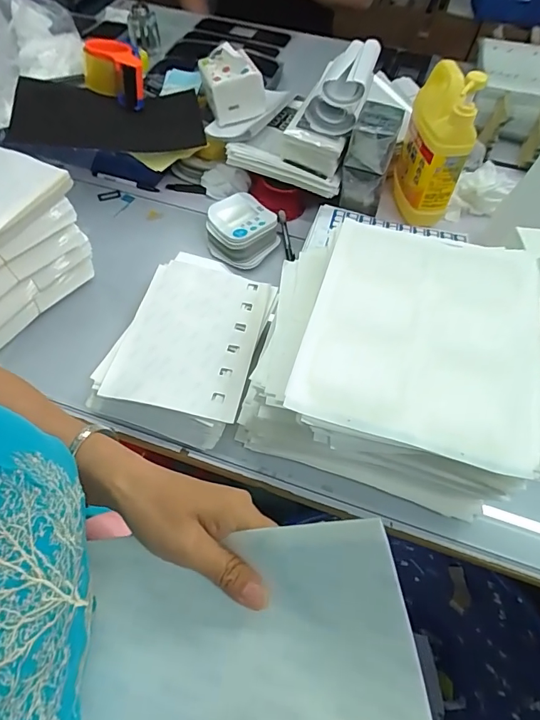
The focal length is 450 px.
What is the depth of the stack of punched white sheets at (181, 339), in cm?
60.2
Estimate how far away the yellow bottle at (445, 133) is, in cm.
71.5
